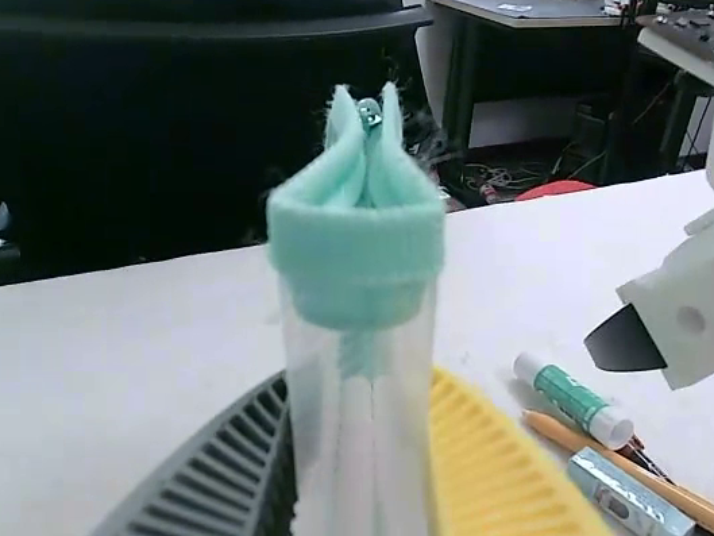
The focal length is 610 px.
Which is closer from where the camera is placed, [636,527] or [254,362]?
[636,527]

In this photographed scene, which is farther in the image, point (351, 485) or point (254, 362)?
point (254, 362)

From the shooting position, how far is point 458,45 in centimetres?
235.6

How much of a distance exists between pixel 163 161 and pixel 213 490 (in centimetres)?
64.8

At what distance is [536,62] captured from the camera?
2.359 meters

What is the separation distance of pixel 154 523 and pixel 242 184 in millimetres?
673

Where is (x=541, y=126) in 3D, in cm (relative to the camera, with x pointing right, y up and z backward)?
(81.2, 62.2, -266.6)

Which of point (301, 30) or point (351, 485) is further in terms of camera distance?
point (301, 30)

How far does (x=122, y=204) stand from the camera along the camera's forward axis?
73.7 centimetres

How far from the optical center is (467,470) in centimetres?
13.1

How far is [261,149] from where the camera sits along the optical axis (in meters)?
0.743

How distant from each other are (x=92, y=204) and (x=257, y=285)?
337 mm

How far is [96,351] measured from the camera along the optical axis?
0.424 metres

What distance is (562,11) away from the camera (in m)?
1.951

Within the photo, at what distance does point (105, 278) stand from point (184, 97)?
0.256m

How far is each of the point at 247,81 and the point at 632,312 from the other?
1.829ft

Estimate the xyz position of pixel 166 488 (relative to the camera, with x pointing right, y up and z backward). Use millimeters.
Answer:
(-38, -44, -123)

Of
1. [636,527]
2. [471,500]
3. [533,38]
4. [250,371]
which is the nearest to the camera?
[471,500]

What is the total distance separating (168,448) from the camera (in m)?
0.348

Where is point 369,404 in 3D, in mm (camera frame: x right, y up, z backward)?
(3, -32, -143)

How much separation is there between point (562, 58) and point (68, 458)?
2.429 meters

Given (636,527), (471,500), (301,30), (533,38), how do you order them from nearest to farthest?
(471,500)
(636,527)
(301,30)
(533,38)

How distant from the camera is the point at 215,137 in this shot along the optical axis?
0.710 m
